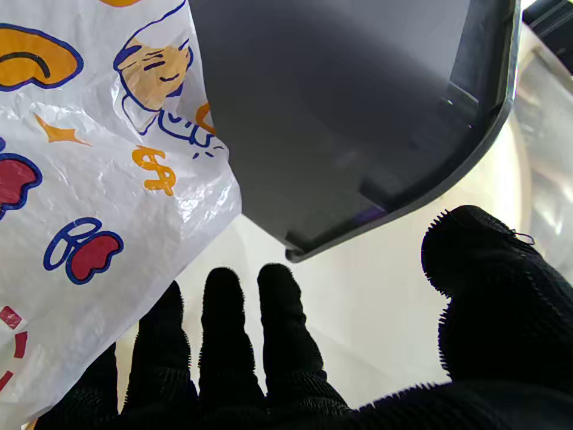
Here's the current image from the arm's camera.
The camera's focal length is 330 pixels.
Q: Which one is more distant from the lens: point (503,154) or point (377,279)?
A: point (503,154)
Q: Which one is more in the foreground, point (381,365) or point (566,264)?
A: point (381,365)
Q: Does point (498,202) fall at a range of less than 20 inches from the camera? (yes/no)
A: no
Q: Is point (548,152) or is point (363,344) the farther one from the camera?
A: point (548,152)
Q: how far point (377,279) from point (503,154)
A: 17.0 inches
Q: how far apart point (363,344) and point (566,264)
A: 19.1 inches
